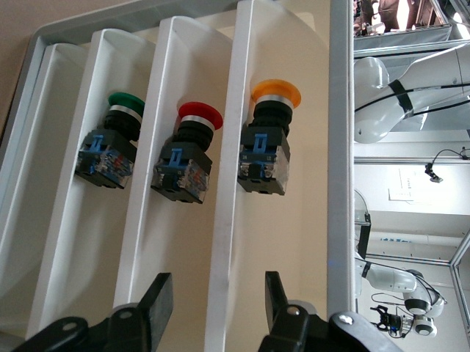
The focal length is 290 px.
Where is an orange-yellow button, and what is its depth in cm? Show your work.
Location: (269, 87)
Opposite edges: (254, 88), (300, 95)
Size in the image = sqrt((300 - 254)^2 + (95 - 88)^2) = 47 px
Real size: about 3.5 cm
Distance from the camera = focal length * real size / size in the image = 290 * 3.5 / 47 = 21.6 cm
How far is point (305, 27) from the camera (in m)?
0.219
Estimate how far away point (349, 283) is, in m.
0.132
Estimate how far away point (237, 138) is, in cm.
17.6
